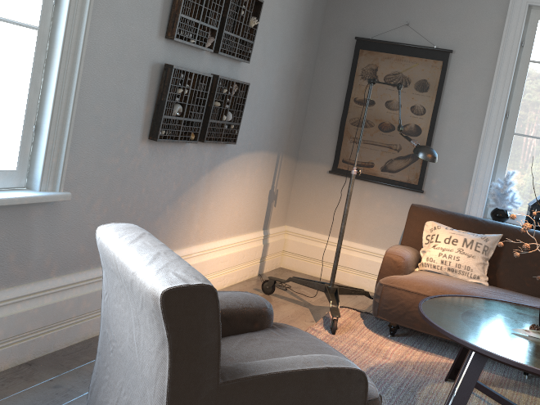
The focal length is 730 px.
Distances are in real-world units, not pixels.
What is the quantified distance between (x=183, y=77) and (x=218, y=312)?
2106 millimetres

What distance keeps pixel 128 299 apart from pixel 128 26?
162 cm

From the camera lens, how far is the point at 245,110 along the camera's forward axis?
494cm

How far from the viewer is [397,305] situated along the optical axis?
4548 mm

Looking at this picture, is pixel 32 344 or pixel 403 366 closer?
pixel 32 344

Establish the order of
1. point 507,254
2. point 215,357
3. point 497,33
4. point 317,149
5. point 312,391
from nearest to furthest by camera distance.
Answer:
1. point 215,357
2. point 312,391
3. point 507,254
4. point 497,33
5. point 317,149

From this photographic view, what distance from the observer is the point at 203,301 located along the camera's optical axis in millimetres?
2059

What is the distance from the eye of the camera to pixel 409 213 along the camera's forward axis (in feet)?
17.2

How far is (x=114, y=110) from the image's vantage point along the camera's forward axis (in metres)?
3.52

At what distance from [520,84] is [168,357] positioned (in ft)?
14.1

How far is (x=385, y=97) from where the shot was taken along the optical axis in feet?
19.0

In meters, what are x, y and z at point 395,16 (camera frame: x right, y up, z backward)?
(1.01, 1.49, -5.78)

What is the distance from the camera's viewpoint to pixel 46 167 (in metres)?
3.12

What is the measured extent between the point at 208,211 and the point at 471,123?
2.24 meters

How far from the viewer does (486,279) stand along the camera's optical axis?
482 centimetres

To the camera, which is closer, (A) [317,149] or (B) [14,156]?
(B) [14,156]

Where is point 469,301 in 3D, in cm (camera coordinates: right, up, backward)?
(107, -53, -395)

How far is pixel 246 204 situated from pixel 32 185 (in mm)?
2370

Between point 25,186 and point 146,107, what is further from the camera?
point 146,107

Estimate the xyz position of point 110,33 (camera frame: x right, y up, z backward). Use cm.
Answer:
(-75, 79, -334)

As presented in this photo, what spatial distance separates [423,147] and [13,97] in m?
2.32

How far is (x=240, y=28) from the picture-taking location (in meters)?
4.45

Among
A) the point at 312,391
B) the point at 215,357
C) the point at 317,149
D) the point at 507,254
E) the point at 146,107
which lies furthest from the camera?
the point at 317,149
